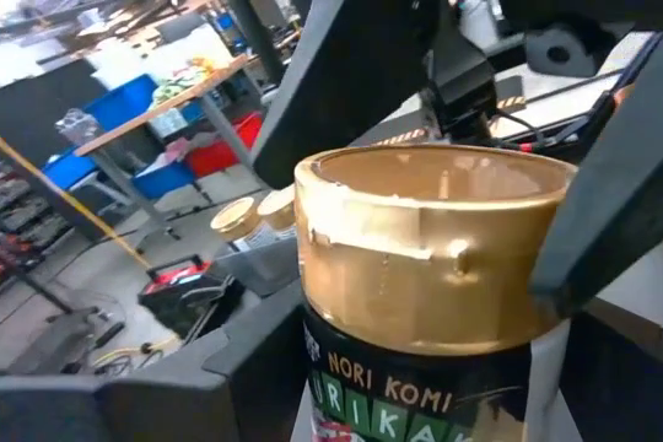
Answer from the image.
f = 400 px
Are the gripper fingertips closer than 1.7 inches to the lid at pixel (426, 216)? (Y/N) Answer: N
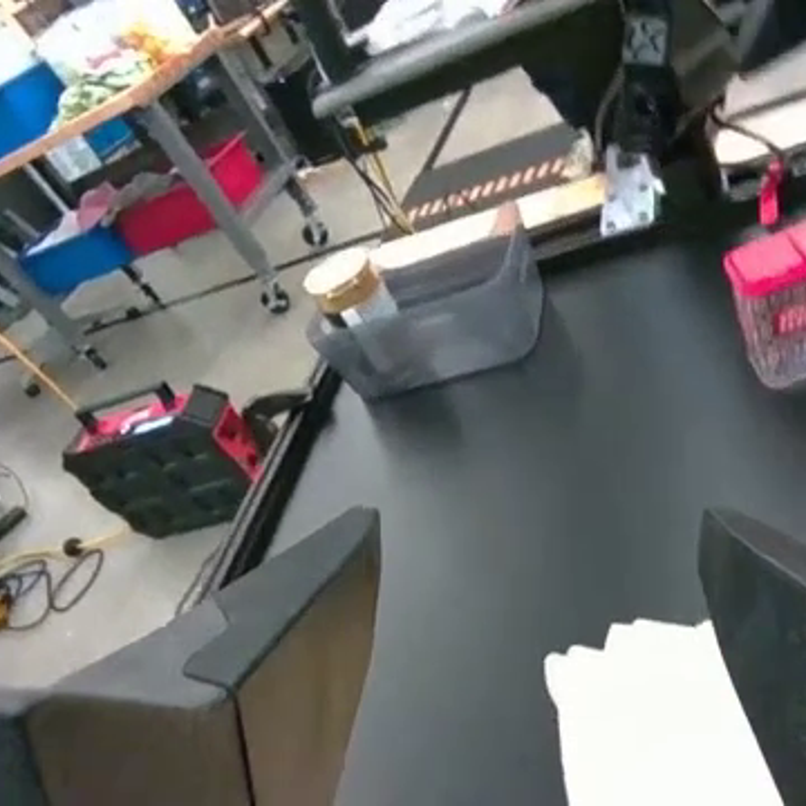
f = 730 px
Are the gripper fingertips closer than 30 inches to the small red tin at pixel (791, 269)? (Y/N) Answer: Y
